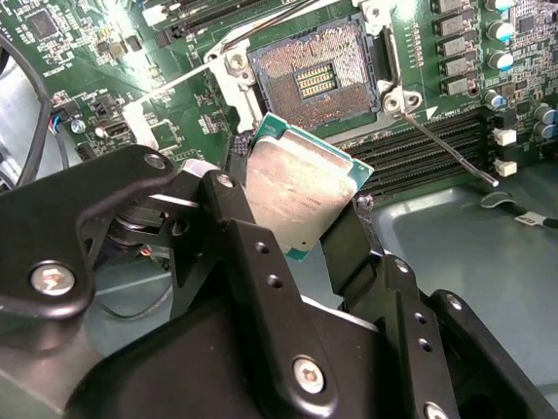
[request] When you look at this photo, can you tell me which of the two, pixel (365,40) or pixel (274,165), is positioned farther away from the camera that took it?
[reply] pixel (365,40)
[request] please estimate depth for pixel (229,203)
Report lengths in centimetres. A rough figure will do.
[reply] 11 centimeters
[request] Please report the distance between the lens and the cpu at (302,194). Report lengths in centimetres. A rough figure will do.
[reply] 15 centimeters
